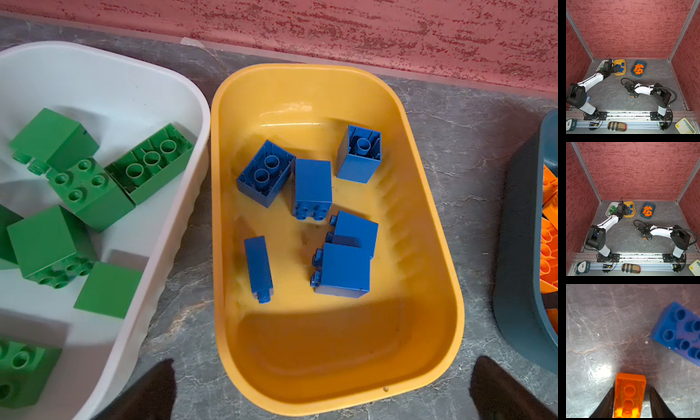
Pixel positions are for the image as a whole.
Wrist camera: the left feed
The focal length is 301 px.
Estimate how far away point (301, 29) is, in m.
0.36
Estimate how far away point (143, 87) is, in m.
0.25
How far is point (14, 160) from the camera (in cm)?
24.1
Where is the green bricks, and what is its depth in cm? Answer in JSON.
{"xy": [49, 240], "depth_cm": 20.3}
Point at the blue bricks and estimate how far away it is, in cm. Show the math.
Location: (310, 188)
Endpoints: (312, 217), (314, 160)
Size in the image = √((314 − 312)² + (217 − 160)²) = 57 px
Physical size ≈ 4.7 cm
Distance = focal length × physical size / size in the image = 301 × 4.7 / 57 = 24.8 cm
